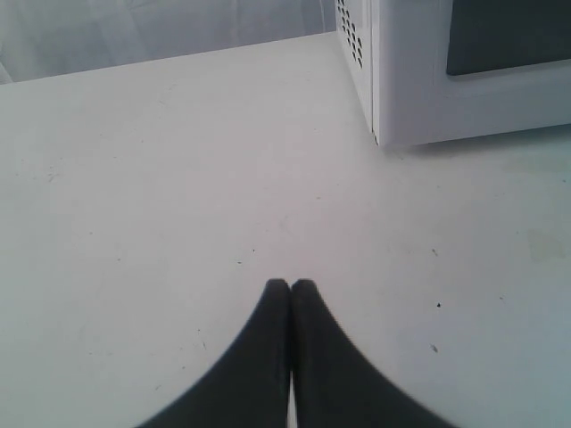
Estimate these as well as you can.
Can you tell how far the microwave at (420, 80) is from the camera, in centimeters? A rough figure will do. 39
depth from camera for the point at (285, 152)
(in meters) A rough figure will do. 0.48
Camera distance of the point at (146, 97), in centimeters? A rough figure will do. 64
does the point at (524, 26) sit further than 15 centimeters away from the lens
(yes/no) yes
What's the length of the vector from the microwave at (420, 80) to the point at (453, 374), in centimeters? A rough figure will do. 24
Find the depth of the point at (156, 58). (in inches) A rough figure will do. 33
